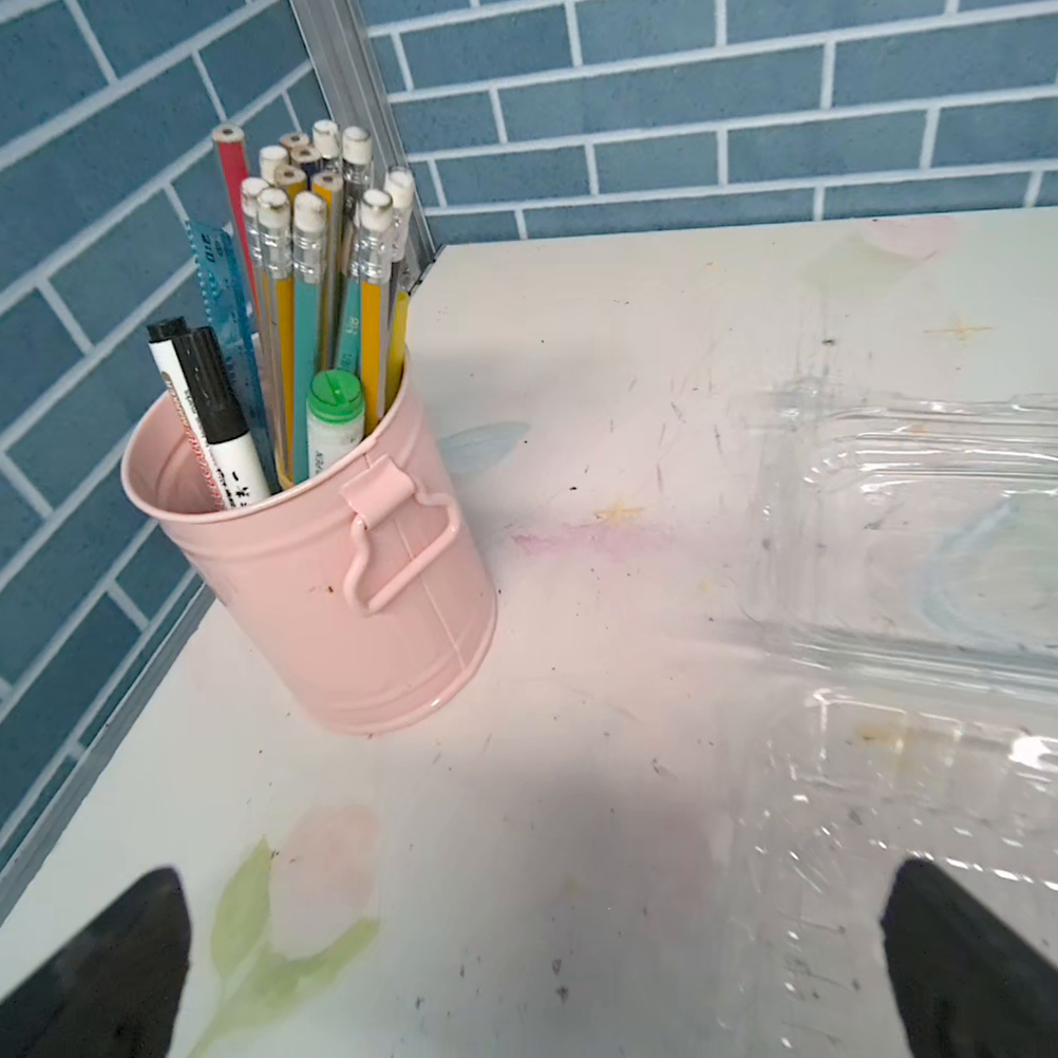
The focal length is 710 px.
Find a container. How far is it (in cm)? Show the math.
Pixel: (344, 571)
Opposite edges: (229, 611), (434, 442)
Apparent size = sqrt((434 - 229)^2 + (611 - 442)^2) = 266 px
Actual size ≈ 8.2 cm
Depth = focal length * actual size / apparent size = 710 * 8.2 / 266 = 21.9 cm
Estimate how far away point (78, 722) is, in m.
0.350
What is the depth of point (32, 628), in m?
0.328
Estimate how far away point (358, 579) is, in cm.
21.5
